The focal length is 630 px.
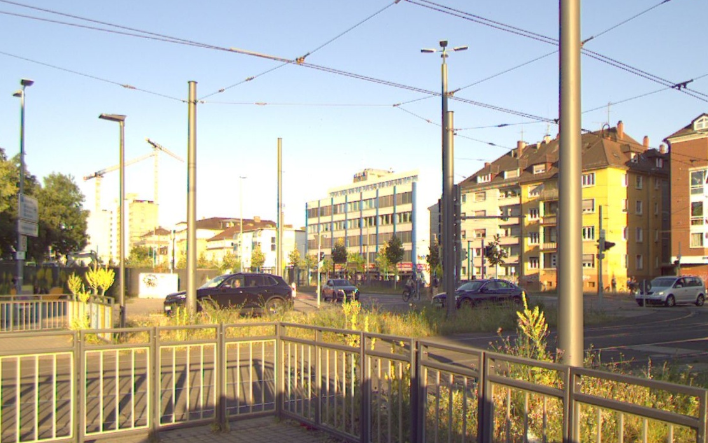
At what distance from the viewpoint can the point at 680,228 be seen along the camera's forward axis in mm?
70825

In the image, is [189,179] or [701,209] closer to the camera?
[189,179]

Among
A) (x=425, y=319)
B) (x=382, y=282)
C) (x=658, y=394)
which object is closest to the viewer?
(x=658, y=394)

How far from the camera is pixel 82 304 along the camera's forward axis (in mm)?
13562

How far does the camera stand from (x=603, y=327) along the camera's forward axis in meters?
16.5

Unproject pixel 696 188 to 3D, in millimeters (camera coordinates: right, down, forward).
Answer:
(36990, -3262, 69873)

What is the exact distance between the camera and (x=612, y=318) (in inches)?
774

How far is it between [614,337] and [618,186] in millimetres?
71634

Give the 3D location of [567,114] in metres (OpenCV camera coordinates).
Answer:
(2.37, -1.13, 7.18)

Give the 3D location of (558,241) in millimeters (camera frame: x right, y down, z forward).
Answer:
(2266, 225, 7080)

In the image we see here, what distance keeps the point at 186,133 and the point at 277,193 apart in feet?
84.5

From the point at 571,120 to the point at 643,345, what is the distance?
7.16m

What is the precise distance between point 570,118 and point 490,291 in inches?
680

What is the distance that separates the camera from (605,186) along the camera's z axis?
78150 millimetres

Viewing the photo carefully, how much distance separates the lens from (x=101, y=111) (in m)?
13.1

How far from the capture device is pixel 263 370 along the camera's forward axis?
29.4 feet

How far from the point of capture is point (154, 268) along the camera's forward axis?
4654 cm

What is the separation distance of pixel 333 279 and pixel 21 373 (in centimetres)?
3803

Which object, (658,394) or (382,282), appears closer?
(658,394)

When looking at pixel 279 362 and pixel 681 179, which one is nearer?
pixel 279 362

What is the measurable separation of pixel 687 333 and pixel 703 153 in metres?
62.6

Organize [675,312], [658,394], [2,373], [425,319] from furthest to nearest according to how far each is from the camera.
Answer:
[675,312] → [425,319] → [2,373] → [658,394]

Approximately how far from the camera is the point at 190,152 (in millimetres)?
16550
